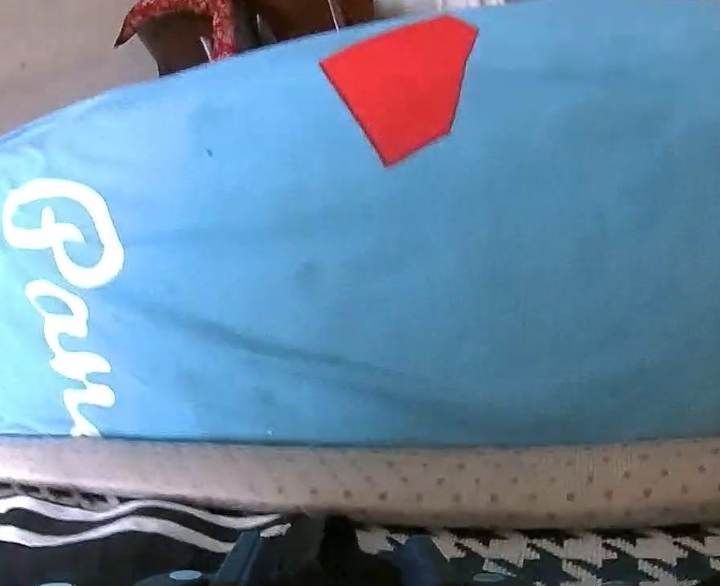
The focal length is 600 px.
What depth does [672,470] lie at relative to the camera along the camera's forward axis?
172 millimetres

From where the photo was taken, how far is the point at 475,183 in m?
0.20

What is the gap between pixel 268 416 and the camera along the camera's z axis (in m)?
0.24

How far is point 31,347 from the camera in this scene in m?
0.28

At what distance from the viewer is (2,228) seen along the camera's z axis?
0.27m

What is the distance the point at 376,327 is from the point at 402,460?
0.05 m

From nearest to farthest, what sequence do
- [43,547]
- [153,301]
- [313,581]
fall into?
[313,581] → [43,547] → [153,301]

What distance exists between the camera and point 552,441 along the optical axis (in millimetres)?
203

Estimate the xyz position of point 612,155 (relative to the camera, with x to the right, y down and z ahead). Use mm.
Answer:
(84, -49, 186)

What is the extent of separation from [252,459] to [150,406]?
0.06 meters

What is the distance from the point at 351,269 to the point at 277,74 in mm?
85

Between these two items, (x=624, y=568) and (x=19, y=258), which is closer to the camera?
(x=624, y=568)

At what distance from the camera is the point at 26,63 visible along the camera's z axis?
1.38 meters

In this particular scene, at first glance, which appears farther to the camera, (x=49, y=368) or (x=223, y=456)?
(x=49, y=368)

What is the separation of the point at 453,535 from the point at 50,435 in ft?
0.72

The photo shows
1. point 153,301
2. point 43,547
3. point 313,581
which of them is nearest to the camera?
point 313,581

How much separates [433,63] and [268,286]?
0.10 m

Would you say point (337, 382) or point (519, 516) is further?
point (337, 382)

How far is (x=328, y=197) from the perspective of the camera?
218 millimetres

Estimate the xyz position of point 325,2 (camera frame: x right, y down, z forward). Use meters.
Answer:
(-0.065, -0.628, 1.178)

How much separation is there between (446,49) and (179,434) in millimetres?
197

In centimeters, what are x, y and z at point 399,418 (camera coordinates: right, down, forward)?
(1.5, 4.7, 22.2)

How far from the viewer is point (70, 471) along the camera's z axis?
249mm
